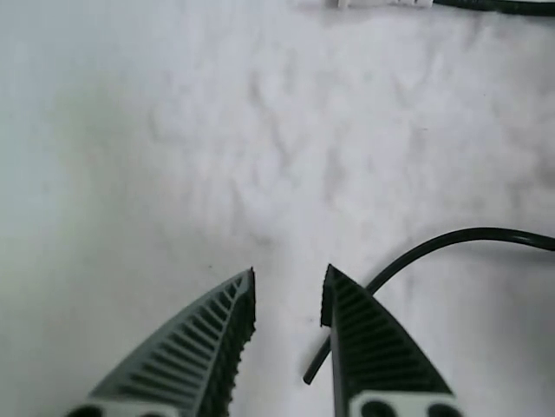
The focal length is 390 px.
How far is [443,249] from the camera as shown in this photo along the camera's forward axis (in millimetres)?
154

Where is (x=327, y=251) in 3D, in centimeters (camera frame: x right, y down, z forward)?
(2.0, 1.8, 16.2)

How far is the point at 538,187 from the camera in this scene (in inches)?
5.89

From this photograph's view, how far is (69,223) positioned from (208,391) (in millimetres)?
139

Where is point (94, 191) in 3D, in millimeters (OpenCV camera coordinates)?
(-87, -8, 186)

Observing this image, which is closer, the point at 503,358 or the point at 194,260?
the point at 503,358

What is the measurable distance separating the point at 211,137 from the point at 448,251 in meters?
0.111

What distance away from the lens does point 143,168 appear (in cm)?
18.3

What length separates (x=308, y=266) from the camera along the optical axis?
0.163m

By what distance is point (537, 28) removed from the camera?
15.6 centimetres

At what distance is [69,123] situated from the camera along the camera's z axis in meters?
0.193

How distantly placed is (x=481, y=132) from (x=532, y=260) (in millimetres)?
52

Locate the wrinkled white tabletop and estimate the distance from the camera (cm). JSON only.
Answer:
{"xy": [174, 130], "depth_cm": 18.1}

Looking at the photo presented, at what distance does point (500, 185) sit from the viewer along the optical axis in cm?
15.2

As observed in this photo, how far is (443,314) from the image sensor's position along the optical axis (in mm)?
151

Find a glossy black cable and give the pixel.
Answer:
[451, 238]

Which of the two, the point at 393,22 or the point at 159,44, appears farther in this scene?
the point at 159,44

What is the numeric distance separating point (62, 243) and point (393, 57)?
17.2 centimetres
